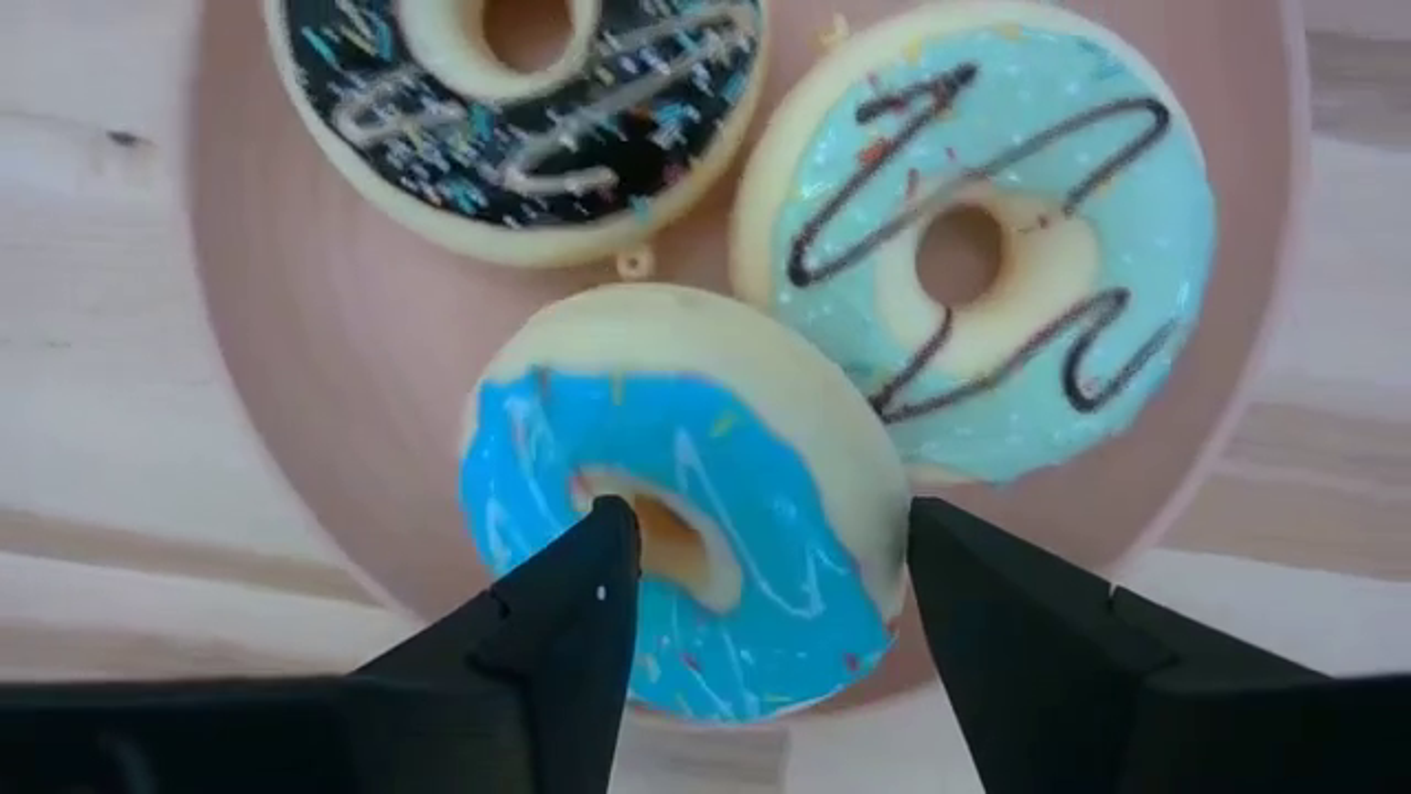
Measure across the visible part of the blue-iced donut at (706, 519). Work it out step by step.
Actual span ≈ 7.6 cm
Edges: (516, 336), (876, 660)
Apparent span = sqrt((876 - 516)^2 + (660 - 336)^2) = 484 px
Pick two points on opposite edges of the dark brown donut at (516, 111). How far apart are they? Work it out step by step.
Actual span ≈ 7.2 cm
Edges: (311, 134), (744, 134)
Apparent span = 744 - 311 = 433 px
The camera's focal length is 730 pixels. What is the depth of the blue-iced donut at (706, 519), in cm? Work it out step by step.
Distance = focal length * actual span / apparent span = 730 * 7.6 / 484 = 11.5 cm
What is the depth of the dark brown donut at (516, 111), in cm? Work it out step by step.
Distance = focal length * actual span / apparent span = 730 * 7.2 / 433 = 12.1 cm
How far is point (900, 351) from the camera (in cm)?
11.9
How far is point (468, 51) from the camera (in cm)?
11.5
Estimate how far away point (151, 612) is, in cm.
17.5
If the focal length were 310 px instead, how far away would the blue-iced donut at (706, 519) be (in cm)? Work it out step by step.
Distance = focal length * actual span / apparent span = 310 * 7.6 / 484 = 4.9 cm
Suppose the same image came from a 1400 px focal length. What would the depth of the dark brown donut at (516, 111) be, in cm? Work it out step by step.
Distance = focal length * actual span / apparent span = 1400 * 7.2 / 433 = 23.3 cm
